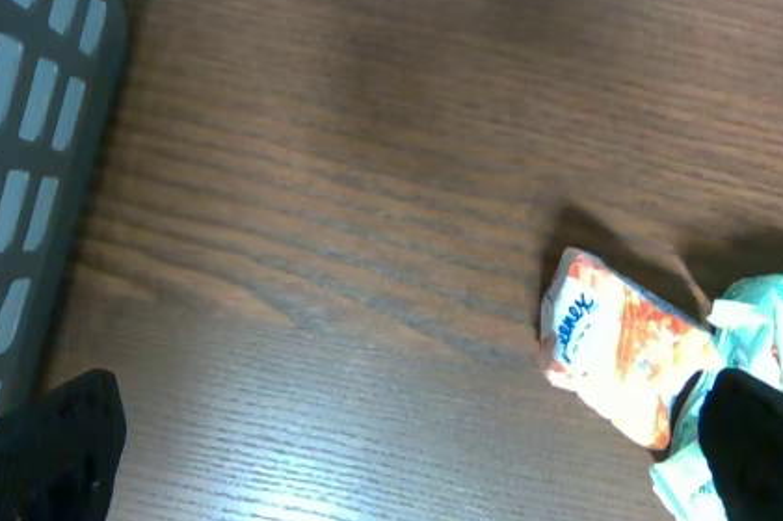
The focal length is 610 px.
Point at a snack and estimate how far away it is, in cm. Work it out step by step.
Position in the image: (625, 348)
Edge pixels: (582, 398), (651, 294)
Apparent span = sqrt((651 - 582)^2 + (398 - 294)^2) = 125 px
Physical span ≈ 4.7 cm
Distance from the camera = focal length * physical span / apparent span = 610 * 4.7 / 125 = 22.9 cm
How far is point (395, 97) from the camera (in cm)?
26.7
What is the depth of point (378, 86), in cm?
26.7
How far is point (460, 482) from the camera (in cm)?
25.1
